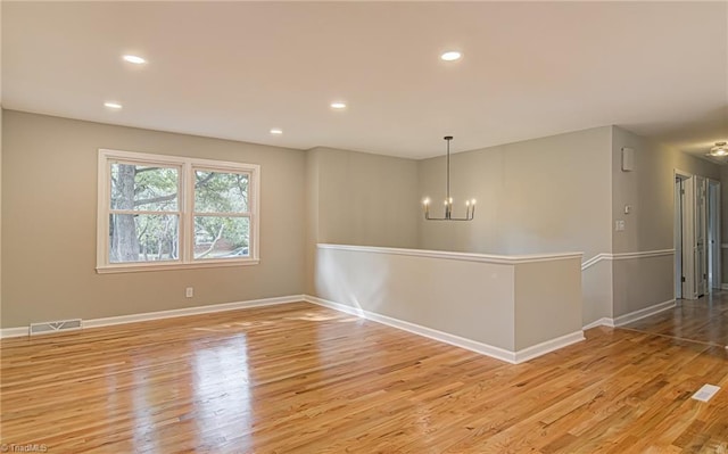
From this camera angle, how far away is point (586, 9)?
2299 mm

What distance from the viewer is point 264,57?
2.98m

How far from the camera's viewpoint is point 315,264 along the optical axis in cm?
646

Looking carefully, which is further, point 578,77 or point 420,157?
point 420,157

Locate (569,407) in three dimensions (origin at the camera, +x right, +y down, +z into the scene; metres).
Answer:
(1.41, 1.25, 2.76)

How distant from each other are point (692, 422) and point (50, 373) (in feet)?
15.8

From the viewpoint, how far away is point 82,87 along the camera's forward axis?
367cm

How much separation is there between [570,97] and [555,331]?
233 centimetres

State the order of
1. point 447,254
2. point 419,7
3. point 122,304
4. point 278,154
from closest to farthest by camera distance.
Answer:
point 419,7, point 447,254, point 122,304, point 278,154

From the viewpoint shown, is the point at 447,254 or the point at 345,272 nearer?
the point at 447,254

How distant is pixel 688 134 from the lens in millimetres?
5371

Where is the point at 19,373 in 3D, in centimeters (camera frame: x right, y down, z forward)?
(-289, 123, 337)

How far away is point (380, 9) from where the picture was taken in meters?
2.30

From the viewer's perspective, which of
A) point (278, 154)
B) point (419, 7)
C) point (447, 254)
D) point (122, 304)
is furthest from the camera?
point (278, 154)

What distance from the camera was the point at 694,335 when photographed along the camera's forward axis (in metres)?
4.58

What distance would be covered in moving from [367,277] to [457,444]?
322cm

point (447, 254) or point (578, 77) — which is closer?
point (578, 77)

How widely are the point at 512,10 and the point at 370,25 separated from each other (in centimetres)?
84

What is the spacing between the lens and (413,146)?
6.41 m

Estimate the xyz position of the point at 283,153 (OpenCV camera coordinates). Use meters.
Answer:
(-1.29, -1.19, 6.43)

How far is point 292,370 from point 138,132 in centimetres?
379

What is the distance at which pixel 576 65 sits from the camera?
122 inches

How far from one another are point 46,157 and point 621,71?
5.93 m
